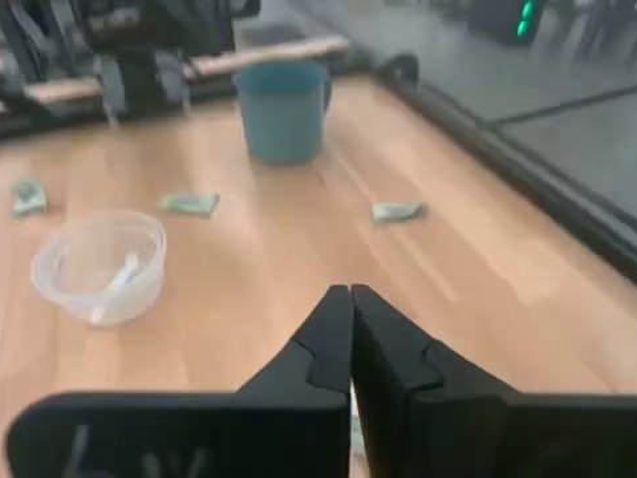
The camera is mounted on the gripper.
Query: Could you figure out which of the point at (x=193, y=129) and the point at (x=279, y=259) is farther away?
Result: point at (x=193, y=129)
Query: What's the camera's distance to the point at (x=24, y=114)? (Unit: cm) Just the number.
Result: 59.4
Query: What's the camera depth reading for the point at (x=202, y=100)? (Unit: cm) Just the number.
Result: 66.5
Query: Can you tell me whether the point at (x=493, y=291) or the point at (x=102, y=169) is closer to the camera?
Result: point at (x=493, y=291)
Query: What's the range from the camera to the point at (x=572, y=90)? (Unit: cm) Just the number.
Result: 261.9
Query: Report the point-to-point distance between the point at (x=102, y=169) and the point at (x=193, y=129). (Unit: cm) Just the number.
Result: 13.6
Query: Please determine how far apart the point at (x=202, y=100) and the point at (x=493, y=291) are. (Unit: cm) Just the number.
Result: 50.9
